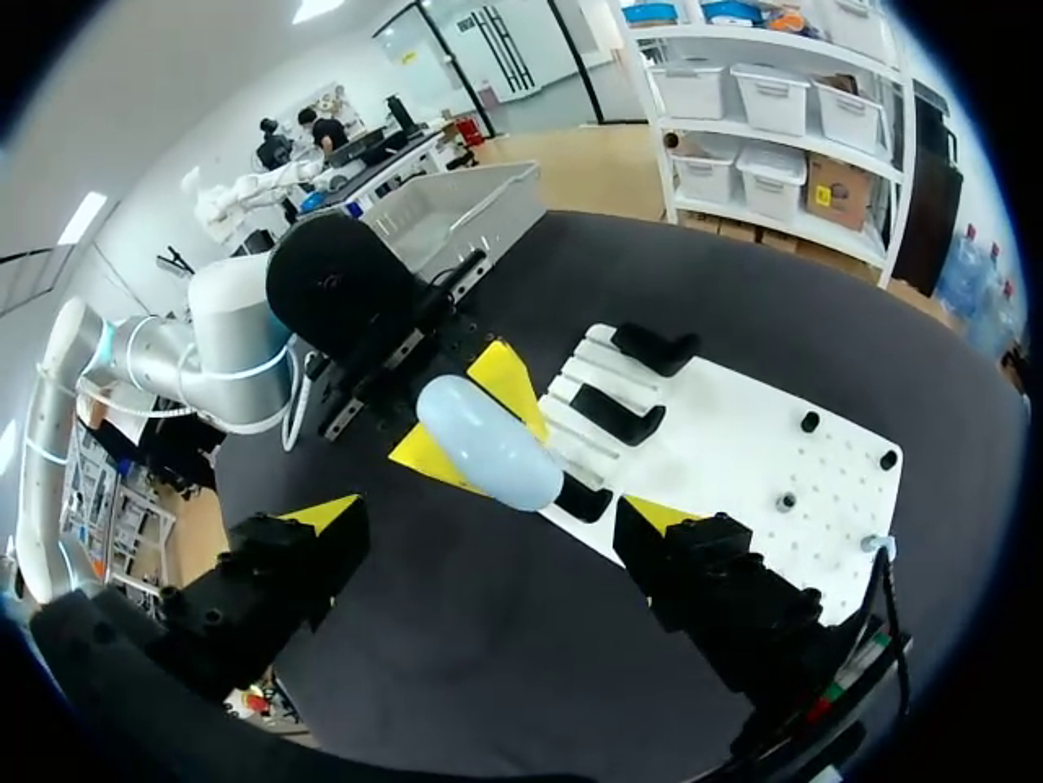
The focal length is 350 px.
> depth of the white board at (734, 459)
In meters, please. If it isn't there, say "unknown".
0.182 meters
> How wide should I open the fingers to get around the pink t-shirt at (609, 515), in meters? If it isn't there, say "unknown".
unknown
